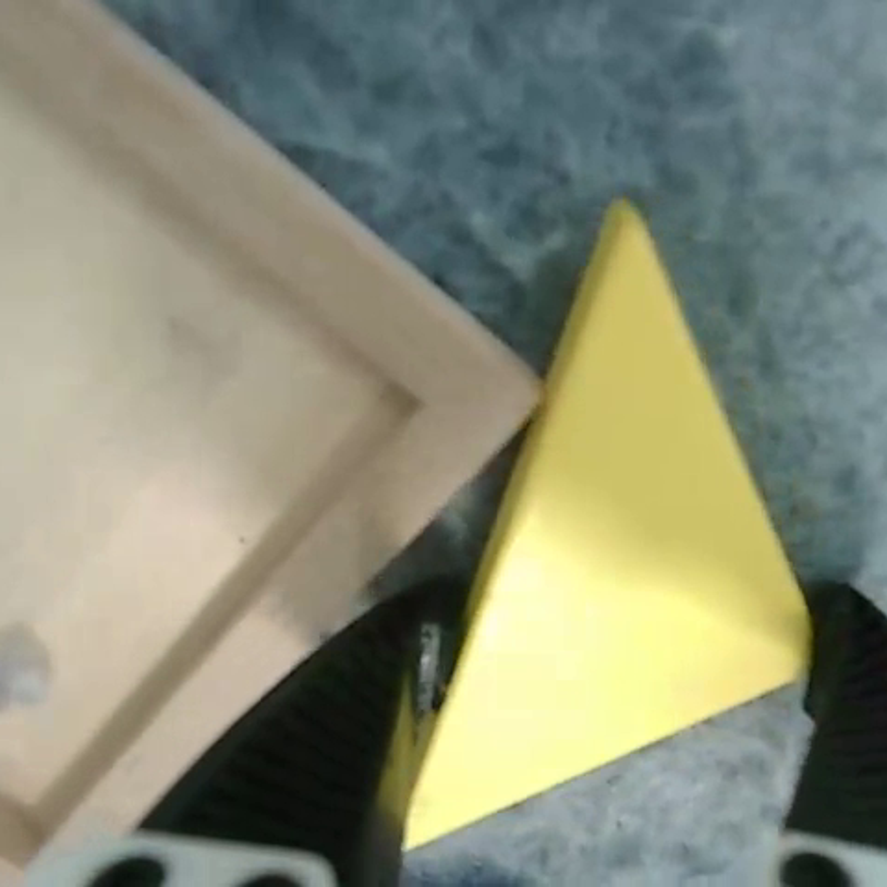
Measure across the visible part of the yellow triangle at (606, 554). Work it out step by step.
Actual size ~ 4.2 cm
Endpoints: (499, 519), (805, 621)
Size in the image = sqrt((805 - 499)**2 + (621 - 519)**2) = 323 px
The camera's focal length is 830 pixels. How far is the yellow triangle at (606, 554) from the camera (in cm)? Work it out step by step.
Distance = focal length * actual size / size in the image = 830 * 4.2 / 323 = 10.8 cm
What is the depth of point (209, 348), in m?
0.102
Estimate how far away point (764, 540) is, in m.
0.103
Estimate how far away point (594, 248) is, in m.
0.096
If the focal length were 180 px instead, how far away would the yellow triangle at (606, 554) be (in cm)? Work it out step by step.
Distance = focal length * actual size / size in the image = 180 * 4.2 / 323 = 2.3 cm
